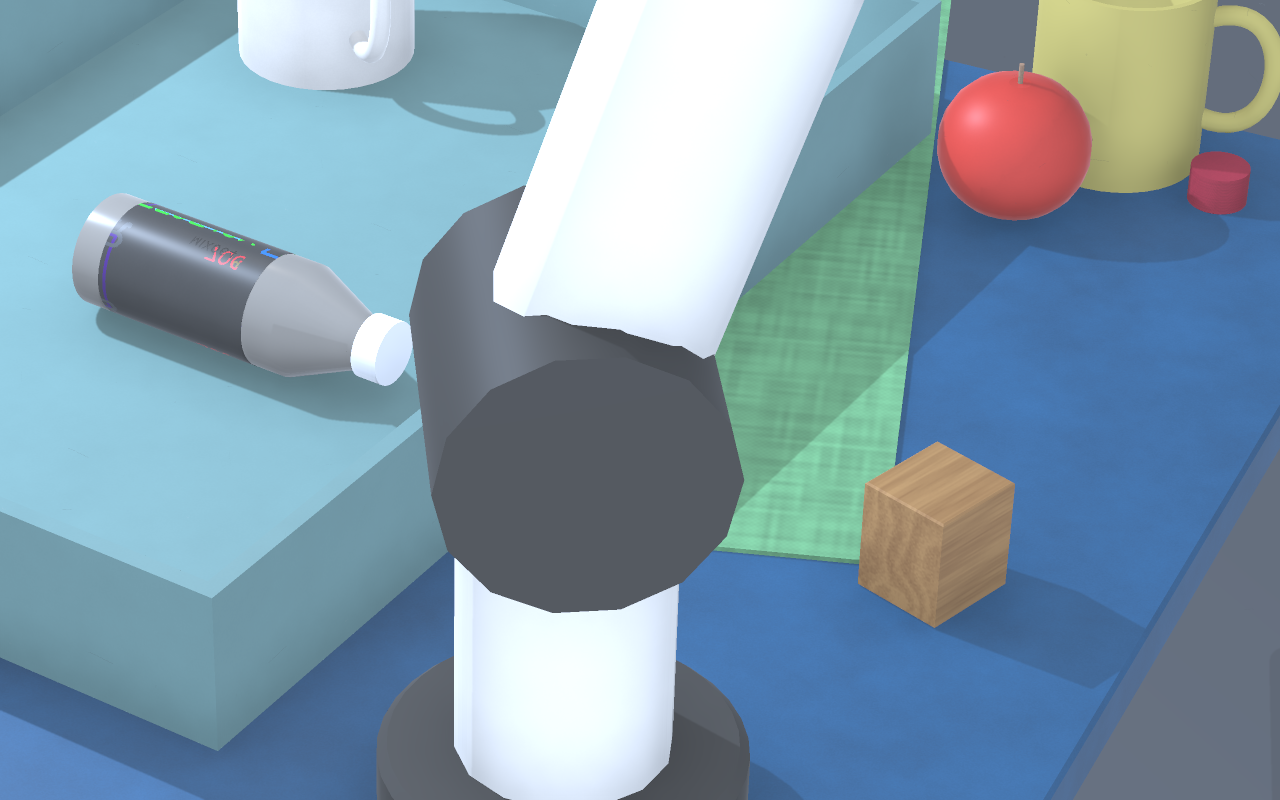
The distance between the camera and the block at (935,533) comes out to 1.62 m.
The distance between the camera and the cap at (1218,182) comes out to 1.92 m.
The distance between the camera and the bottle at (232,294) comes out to 1.75 m.
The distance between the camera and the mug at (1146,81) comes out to 1.91 m.
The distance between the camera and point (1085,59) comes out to 1.91 m.
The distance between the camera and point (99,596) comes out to 1.55 m.
